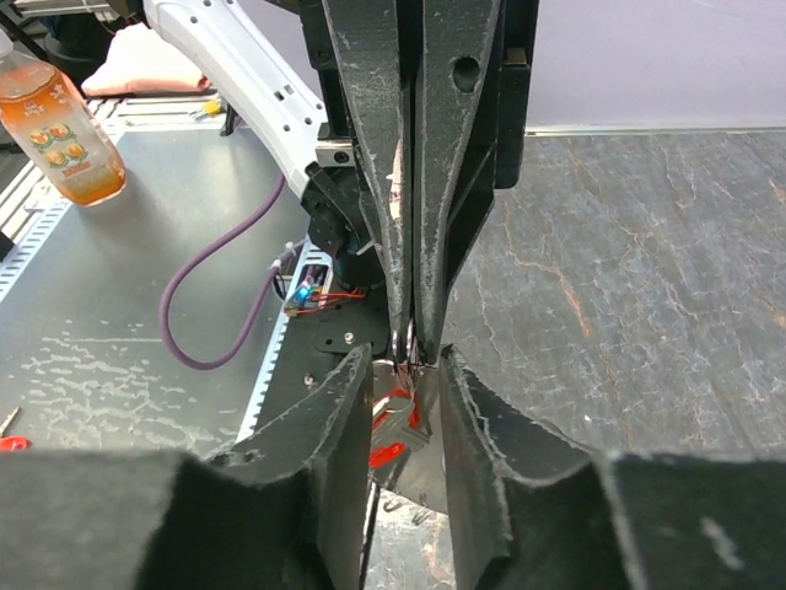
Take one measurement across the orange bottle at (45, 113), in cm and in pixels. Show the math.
True span ≈ 8.4 cm
Edges: (13, 137), (77, 91)
Apparent span = √((77 − 13)² + (137 − 91)²) = 79 px
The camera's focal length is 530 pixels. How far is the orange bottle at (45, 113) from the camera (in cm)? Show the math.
Depth = focal length × true span ÷ apparent span = 530 × 8.4 ÷ 79 = 56.4 cm
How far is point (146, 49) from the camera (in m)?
0.862
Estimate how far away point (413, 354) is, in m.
0.155
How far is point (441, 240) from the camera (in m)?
0.150
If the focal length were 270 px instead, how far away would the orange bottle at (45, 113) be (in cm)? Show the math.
Depth = focal length × true span ÷ apparent span = 270 × 8.4 ÷ 79 = 28.7 cm
